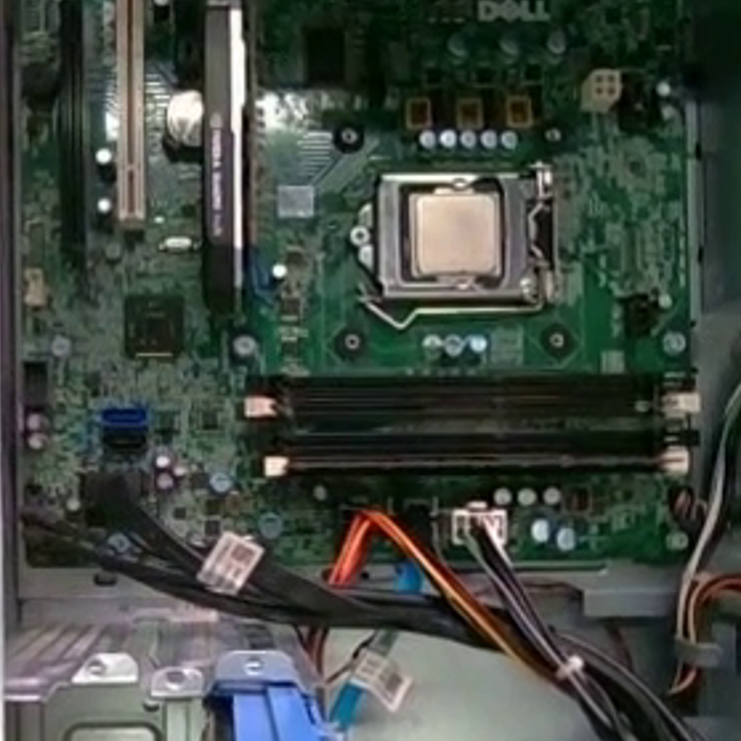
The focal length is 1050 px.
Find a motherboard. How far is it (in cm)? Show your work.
Location: (357, 173)
Edges: (19, 231), (689, 231)
Size in the image = 689 - 19 = 670 px
Actual size: about 24.4 cm
Distance = focal length * actual size / size in the image = 1050 * 24.4 / 670 = 38.2 cm
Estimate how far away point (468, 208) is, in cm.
37.8
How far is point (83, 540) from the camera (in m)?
0.335
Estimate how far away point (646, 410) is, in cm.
37.6
